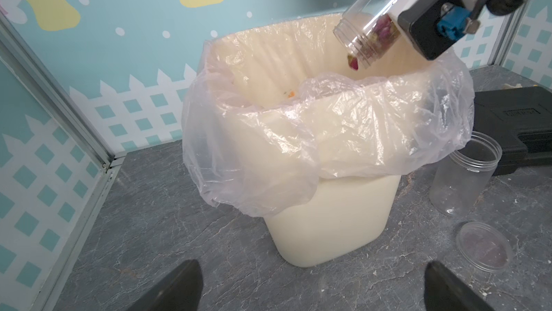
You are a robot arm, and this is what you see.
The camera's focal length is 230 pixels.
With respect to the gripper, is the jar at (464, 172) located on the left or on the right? The answer is right.
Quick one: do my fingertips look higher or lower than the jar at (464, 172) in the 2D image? In the 2D image, the fingertips appear lower than the jar at (464, 172).
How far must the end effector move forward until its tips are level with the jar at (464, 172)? Roughly 20.5 cm ahead of the tips.
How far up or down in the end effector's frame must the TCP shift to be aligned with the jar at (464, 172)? It's 9.1 cm down in the gripper's frame.
